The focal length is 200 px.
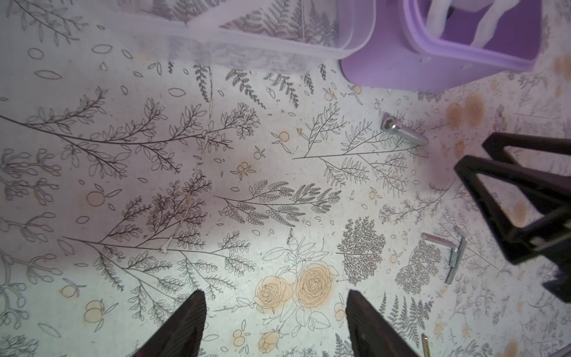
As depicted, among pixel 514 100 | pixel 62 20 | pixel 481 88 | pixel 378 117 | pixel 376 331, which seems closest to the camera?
pixel 376 331

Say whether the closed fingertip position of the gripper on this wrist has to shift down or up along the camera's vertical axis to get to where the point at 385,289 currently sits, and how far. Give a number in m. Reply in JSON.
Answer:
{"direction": "down", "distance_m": 0.052}

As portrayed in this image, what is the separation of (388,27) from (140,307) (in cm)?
23.8

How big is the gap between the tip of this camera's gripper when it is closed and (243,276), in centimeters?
7.3

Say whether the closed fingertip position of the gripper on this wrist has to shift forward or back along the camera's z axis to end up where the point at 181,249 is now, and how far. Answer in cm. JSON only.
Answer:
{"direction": "forward", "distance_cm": 5.0}

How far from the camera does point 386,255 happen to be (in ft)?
0.70

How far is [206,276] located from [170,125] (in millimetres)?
106

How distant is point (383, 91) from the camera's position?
0.664 ft

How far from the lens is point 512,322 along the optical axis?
31.0 cm

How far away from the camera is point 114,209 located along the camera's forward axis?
12.9cm

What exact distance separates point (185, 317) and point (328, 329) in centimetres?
16.5

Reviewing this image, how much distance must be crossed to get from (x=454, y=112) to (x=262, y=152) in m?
0.25

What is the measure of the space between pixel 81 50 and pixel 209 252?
0.470 feet

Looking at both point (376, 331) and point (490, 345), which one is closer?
point (376, 331)

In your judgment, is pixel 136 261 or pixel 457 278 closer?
pixel 136 261

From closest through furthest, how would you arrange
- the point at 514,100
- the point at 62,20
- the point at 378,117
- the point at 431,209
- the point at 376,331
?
the point at 376,331 → the point at 62,20 → the point at 378,117 → the point at 431,209 → the point at 514,100

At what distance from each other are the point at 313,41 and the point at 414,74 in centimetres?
8.8

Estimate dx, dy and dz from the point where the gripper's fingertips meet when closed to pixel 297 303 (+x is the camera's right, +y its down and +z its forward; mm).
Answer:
(19, 47, 84)

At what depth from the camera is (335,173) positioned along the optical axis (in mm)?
186

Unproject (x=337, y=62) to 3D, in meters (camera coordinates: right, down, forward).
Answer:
(0.055, -0.106, 0.182)

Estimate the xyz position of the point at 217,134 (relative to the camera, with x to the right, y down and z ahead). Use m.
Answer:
(-0.045, -0.036, 0.149)

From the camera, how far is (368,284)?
20.6 centimetres

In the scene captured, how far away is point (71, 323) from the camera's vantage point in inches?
4.88

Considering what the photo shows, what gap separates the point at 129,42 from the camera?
128 millimetres

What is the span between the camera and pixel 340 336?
19.7cm

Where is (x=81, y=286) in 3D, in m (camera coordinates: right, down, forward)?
(-0.123, 0.059, 0.125)

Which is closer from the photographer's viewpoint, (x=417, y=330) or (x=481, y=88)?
(x=417, y=330)
